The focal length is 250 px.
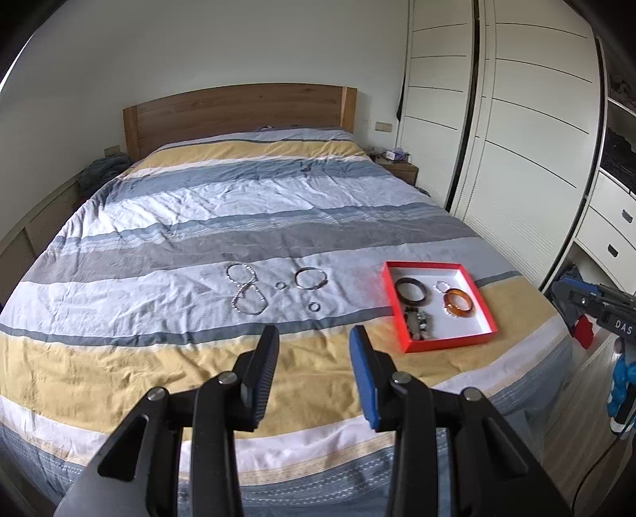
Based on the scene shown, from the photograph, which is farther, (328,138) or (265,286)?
(328,138)

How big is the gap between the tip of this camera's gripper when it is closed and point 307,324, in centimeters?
29.2

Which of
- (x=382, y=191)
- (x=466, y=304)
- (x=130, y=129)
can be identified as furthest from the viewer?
(x=130, y=129)

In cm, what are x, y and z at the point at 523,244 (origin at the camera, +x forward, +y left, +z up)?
(98.6, -116.7, 13.1)

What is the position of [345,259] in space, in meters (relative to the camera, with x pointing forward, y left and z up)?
(0.557, -0.071, 0.019)

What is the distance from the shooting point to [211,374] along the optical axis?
318 mm

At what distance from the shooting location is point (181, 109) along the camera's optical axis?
1.319 meters

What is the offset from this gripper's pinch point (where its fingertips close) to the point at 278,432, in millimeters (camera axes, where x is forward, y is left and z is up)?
(132, 46, -179)

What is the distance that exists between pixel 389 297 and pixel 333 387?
0.729 feet

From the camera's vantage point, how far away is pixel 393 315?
0.437 m

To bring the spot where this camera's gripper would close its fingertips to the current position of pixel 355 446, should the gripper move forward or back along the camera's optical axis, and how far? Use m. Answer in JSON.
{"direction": "forward", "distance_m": 0.119}

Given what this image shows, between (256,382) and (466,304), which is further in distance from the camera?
(466,304)

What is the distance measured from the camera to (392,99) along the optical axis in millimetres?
1724

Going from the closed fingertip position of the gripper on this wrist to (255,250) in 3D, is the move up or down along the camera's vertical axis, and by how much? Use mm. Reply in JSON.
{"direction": "up", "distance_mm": 76}

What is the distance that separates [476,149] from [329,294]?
58.77 inches

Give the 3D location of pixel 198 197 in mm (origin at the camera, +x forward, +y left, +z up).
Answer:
(832, 443, 270)

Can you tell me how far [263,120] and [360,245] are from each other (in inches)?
59.36

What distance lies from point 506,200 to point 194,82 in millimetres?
2234

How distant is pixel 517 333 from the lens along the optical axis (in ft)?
1.273

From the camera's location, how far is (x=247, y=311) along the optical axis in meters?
0.424

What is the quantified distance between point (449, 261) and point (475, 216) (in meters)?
1.085

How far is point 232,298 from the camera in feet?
1.458

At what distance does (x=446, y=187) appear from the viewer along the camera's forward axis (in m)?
1.539

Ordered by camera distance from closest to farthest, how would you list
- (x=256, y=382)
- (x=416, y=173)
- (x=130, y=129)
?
(x=256, y=382)
(x=130, y=129)
(x=416, y=173)

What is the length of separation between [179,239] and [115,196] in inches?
29.23

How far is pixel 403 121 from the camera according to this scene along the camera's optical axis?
1.822 m

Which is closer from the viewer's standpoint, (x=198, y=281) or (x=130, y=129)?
(x=198, y=281)
